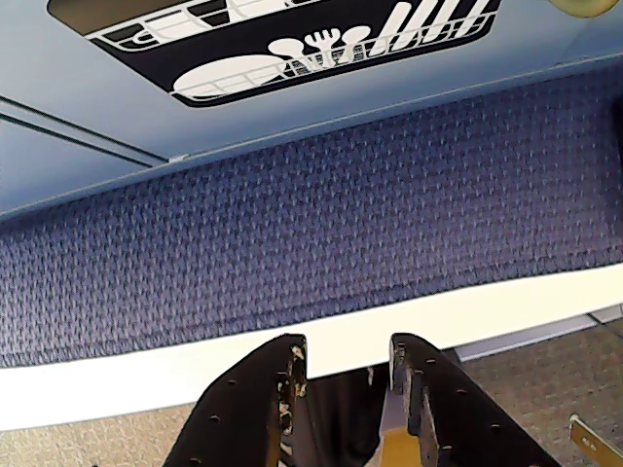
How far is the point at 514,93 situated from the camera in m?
0.324
